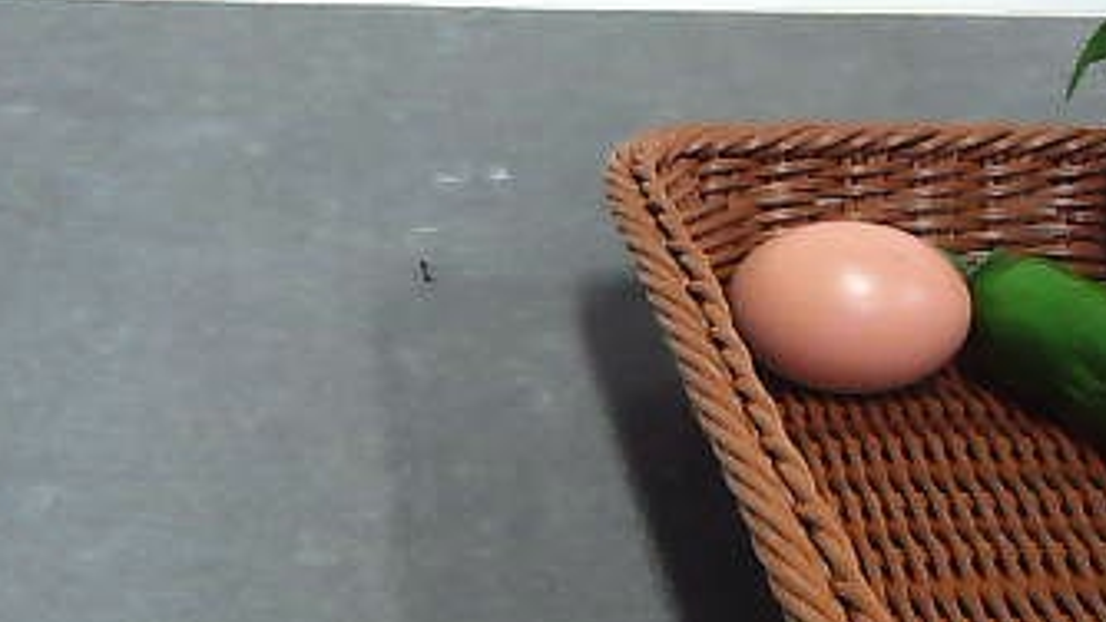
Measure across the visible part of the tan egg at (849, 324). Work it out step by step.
Actual size ≈ 4.3 cm
Endpoints: (849, 223), (849, 392)
Size in pixels = 392 - 223 = 169 px
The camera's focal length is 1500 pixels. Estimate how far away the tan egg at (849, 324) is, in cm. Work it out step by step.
Distance from the camera = focal length * actual size / size in pixels = 1500 * 4.3 / 169 = 38.2 cm
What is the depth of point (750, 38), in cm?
69.2
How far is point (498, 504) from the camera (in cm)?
37.2
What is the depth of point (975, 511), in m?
0.353
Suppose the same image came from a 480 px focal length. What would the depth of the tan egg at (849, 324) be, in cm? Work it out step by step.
Distance from the camera = focal length * actual size / size in pixels = 480 * 4.3 / 169 = 12.2 cm
